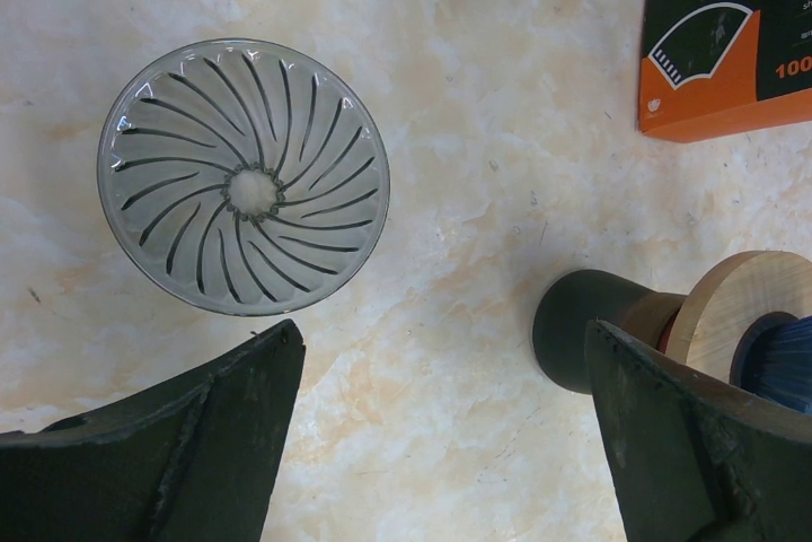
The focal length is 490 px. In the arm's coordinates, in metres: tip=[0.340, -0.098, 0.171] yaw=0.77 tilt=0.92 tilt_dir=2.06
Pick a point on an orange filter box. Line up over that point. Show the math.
Orange filter box: pixel (756, 64)
Going straight down, the gripper lands at: (352, 301)
Error right in the picture ≈ 0.225 m
Error up in the picture ≈ 0.144 m
Picture right, in the arm's axes = (cos(yaw), sin(yaw)) = (cos(0.77), sin(0.77)) = (0.718, 0.696)
Picture up, in the arm's axes = (-sin(yaw), cos(yaw)) = (-0.696, 0.718)
Move = error right × picture right + error up × picture up = 0.225 × (0.718, 0.696) + 0.144 × (-0.696, 0.718) = (0.061, 0.260) m
New position = tip + move = (0.340, -0.098) + (0.061, 0.260) = (0.401, 0.162) m
Length of the move = √(0.061² + 0.260²) = 0.267 m
Already lined up (within 0.02 m)? 0.267 ≥ 0.02, so no
